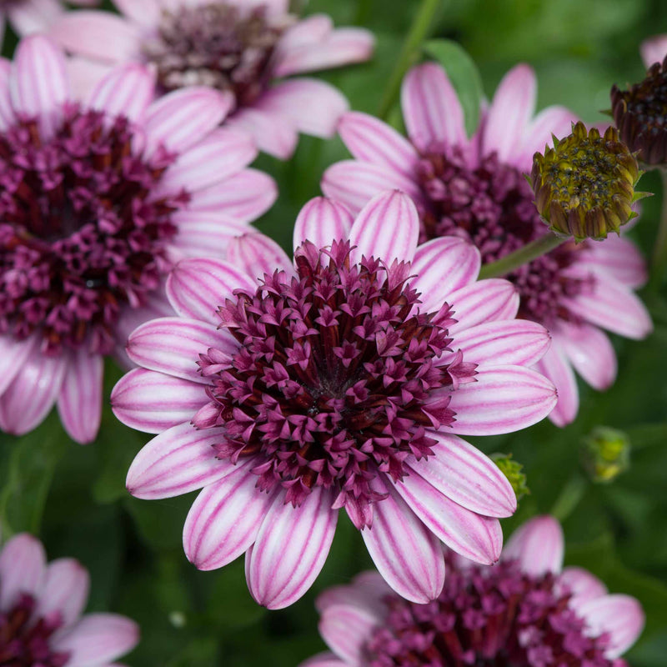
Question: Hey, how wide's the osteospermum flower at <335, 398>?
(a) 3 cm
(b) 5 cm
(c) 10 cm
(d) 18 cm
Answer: (b) 5 cm

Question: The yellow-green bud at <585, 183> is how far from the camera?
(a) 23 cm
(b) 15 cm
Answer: (b) 15 cm

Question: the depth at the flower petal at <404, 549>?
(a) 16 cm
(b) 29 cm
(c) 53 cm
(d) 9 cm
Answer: (a) 16 cm

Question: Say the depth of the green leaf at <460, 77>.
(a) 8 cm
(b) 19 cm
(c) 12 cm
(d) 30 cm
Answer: (b) 19 cm

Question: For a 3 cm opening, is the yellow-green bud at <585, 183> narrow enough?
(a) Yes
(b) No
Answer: (a) Yes

